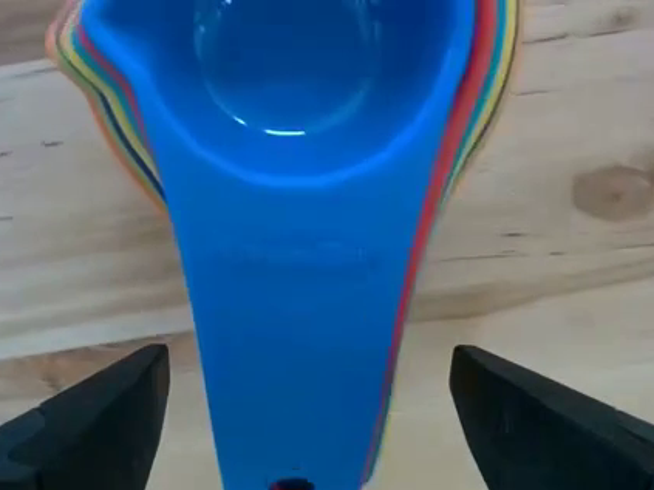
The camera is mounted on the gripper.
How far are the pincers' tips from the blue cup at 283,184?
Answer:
Around 0.046 m to the blue cup at 283,184.
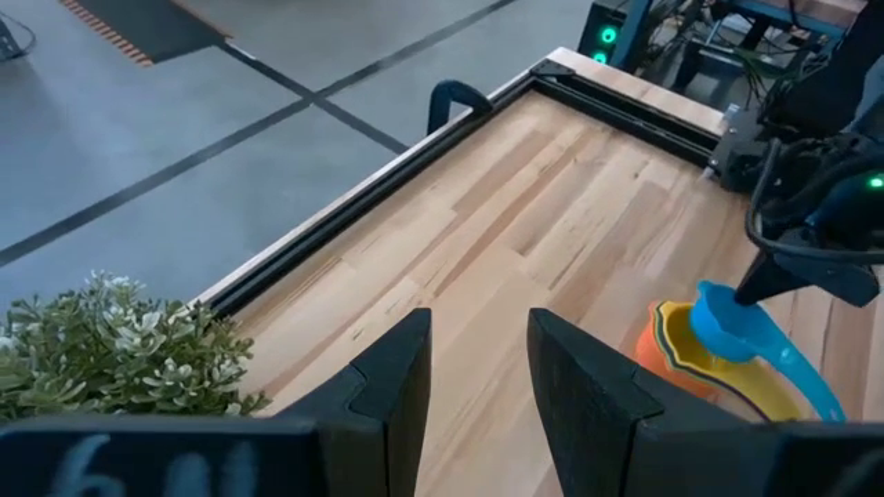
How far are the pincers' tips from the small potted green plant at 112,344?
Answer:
Around 0.184 m to the small potted green plant at 112,344.
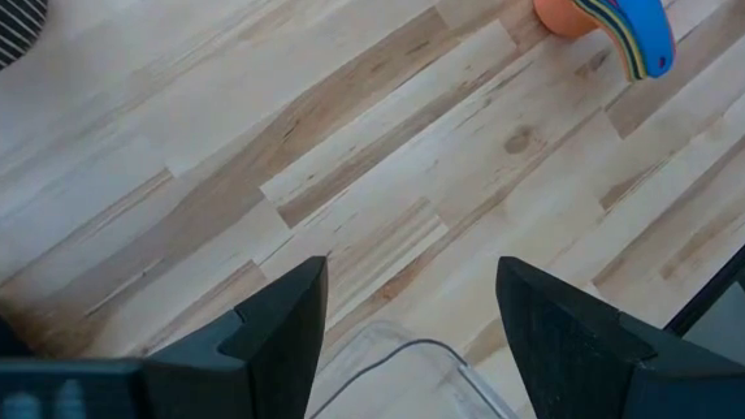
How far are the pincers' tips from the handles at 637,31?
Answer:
Around 0.369 m to the handles at 637,31.
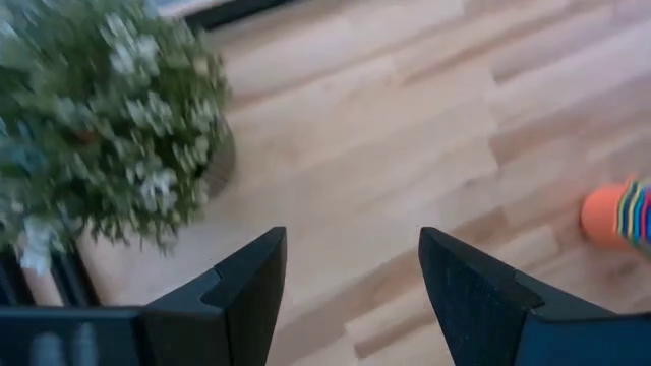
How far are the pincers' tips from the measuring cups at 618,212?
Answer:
Around 0.396 m to the measuring cups at 618,212.
